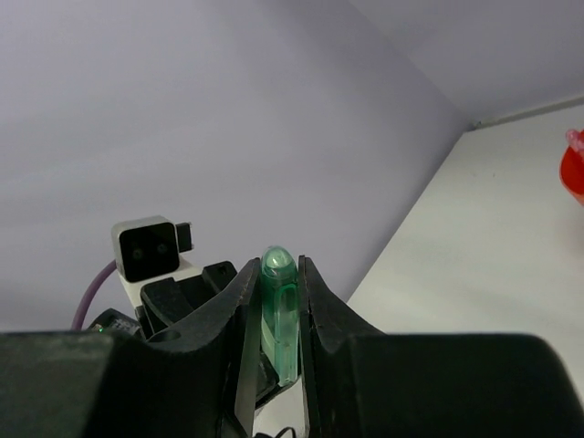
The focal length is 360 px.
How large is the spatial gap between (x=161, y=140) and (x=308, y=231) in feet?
1.112

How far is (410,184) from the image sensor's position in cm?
82.0

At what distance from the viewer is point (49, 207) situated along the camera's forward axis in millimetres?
615

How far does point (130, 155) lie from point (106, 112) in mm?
82

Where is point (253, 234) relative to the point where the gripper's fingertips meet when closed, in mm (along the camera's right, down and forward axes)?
(-78, 8, 589)

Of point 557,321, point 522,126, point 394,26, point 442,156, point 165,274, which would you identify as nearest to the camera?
point 165,274

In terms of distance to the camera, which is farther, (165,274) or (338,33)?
(338,33)

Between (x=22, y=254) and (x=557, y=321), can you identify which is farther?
(x=22, y=254)

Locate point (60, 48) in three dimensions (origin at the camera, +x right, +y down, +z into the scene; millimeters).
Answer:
(-393, -292, 601)

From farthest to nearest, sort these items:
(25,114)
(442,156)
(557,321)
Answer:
(442,156) → (25,114) → (557,321)

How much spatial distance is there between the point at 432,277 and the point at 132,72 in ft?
2.051

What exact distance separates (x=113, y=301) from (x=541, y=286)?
654 mm

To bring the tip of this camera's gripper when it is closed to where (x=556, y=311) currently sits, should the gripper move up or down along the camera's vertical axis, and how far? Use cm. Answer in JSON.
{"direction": "down", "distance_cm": 7.9}

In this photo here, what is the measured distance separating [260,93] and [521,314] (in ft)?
1.898

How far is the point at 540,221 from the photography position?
480 mm

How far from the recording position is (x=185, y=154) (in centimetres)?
68.2

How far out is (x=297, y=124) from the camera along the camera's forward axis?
0.743 metres

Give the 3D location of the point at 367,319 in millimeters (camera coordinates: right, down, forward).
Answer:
(135, 180, 661)

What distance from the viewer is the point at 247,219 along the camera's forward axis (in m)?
0.733

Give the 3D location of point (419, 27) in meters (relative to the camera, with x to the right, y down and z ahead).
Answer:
(0.240, -0.372, 0.685)

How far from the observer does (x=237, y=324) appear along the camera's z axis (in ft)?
0.277

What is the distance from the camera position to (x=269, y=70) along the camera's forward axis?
72.0cm

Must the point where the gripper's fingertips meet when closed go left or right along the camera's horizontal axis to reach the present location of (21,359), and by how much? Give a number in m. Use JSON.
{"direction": "left", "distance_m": 0.020}

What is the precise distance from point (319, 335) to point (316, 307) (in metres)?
0.020

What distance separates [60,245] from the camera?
626mm

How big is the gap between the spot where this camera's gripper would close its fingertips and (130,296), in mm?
159

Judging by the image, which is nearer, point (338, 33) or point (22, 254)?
point (22, 254)
